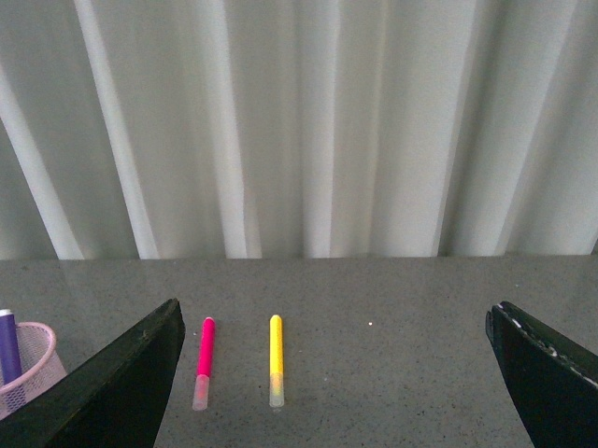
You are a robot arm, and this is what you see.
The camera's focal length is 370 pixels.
does the pink pen at [204, 360] exceed 900 mm in distance from the camera
Write 1 for yes and 0 for no.
0
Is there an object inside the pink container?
Yes, there is.
In this picture, how far from the camera is the spot at pixel [200, 197]? Measure in mm.
about 657 mm
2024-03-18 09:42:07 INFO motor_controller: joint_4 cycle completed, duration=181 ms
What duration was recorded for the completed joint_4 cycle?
The recorded duration was 181 ms.
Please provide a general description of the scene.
A dark, speckled surface stands in front of a pale, pleated curtain. Brightly coloured, pen-like objects lie on the surface, and a pink container is partly visible at the left edge. Dark gripper fingers extend into the view from both lower corners.
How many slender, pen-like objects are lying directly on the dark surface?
Two.
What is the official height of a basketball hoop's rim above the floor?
10 feet (about 3.05 metres).
